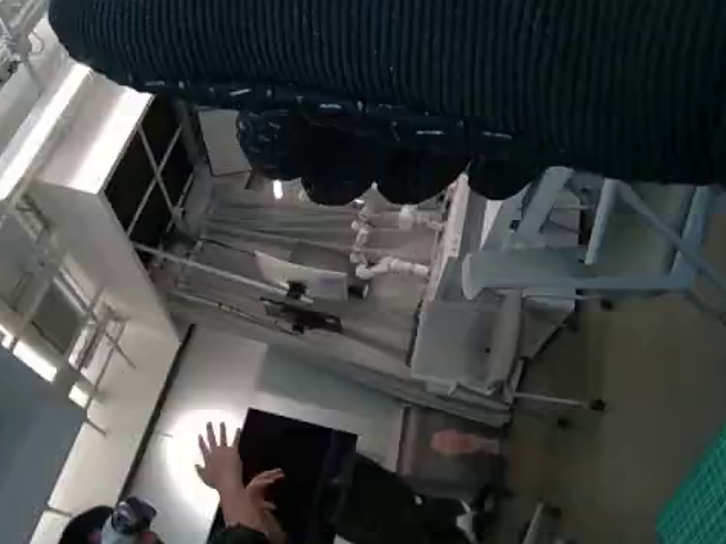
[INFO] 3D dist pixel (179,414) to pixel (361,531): 2.2 m
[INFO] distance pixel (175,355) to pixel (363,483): 2.3 m
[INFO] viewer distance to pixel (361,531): 2.6 m
